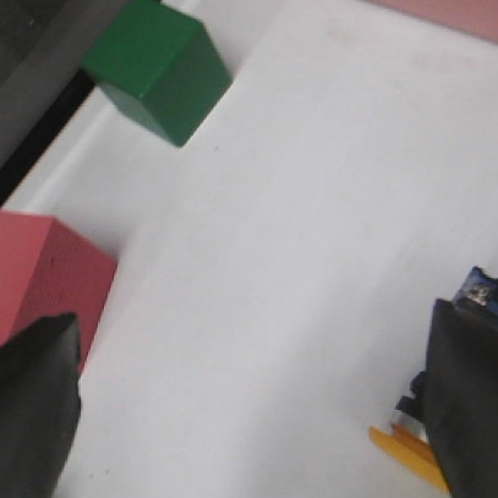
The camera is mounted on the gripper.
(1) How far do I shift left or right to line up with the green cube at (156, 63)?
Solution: Left 1.6 in
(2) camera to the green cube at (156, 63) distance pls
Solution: 11.4 in
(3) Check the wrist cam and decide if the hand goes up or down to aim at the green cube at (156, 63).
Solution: Up
